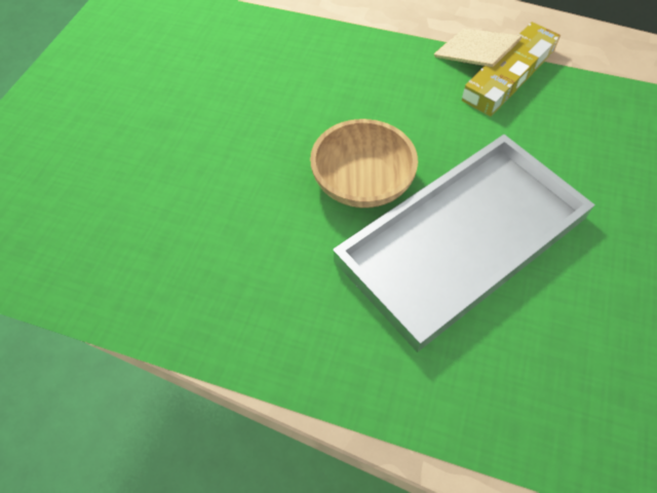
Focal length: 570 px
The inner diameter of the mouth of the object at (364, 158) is 86 mm.
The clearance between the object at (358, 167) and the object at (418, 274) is 7 mm.
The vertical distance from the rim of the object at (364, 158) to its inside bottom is 25 mm.
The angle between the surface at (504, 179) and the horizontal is 0 deg.
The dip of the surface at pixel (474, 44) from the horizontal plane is 19 deg.
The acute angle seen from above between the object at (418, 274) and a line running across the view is 38 deg.
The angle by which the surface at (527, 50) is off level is 0 deg.
